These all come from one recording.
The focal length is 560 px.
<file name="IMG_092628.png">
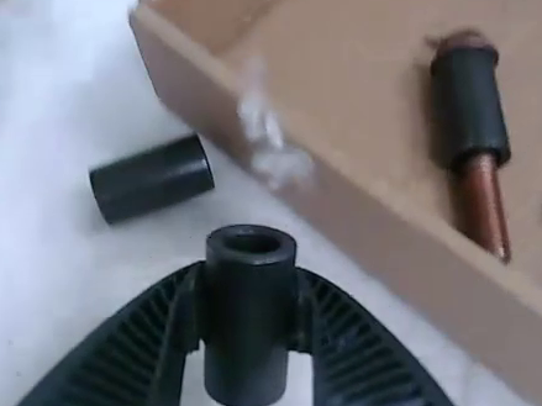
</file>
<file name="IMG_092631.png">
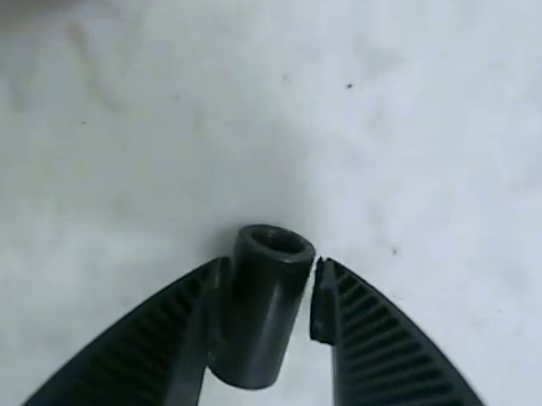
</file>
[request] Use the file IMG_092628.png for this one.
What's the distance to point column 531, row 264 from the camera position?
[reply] 161 mm.
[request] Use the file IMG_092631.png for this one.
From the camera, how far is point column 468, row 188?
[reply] 136 mm.
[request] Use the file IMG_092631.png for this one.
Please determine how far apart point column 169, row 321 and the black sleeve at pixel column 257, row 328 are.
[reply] 23 mm.
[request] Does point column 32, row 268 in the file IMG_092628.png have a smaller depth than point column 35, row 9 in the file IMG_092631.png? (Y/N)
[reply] N.
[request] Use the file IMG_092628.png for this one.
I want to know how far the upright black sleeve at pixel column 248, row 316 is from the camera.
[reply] 112 mm.
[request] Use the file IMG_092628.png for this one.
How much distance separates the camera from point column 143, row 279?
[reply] 159 mm.
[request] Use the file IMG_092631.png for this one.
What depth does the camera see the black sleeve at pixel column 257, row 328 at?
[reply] 121 mm.
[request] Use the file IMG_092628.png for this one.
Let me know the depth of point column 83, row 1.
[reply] 202 mm.
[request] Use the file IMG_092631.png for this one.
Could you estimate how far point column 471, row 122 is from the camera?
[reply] 131 mm.
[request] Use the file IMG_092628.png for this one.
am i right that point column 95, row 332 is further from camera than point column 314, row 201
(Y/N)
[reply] N.
